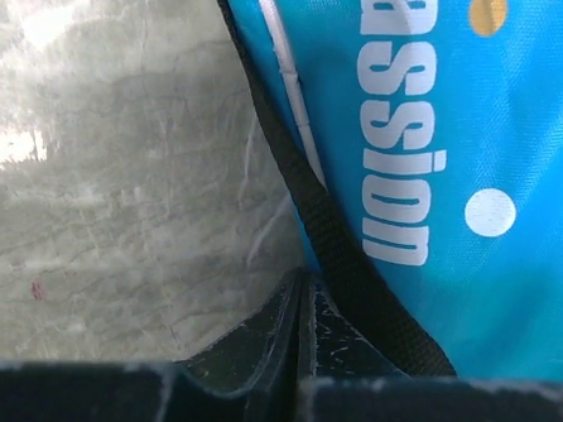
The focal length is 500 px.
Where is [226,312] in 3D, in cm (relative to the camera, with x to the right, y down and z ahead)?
(-1.6, 3.0, 14.8)

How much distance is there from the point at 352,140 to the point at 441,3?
35 millimetres

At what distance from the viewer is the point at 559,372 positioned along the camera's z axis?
139mm

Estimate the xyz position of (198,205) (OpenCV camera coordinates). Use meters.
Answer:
(-0.022, -0.001, 0.135)

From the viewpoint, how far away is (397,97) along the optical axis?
0.358ft

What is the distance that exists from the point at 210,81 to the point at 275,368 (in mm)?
76

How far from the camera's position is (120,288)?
13.7 cm

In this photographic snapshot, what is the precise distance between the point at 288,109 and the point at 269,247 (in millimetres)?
44

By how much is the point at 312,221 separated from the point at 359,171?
0.059 feet

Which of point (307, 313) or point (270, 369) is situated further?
point (307, 313)

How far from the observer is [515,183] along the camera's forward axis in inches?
4.67

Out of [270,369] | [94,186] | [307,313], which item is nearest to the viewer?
[270,369]

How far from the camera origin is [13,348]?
5.31 inches

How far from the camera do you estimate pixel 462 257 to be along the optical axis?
12.5 centimetres

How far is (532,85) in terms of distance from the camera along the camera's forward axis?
11.1 cm

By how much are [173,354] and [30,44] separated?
0.089m

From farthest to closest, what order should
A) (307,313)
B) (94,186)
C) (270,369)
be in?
(94,186) → (307,313) → (270,369)

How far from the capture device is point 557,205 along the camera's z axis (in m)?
0.123

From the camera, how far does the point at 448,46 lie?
0.105 metres

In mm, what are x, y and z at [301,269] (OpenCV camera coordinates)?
(6, 17, 144)

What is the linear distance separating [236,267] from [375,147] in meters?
0.055

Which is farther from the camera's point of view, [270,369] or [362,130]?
[362,130]
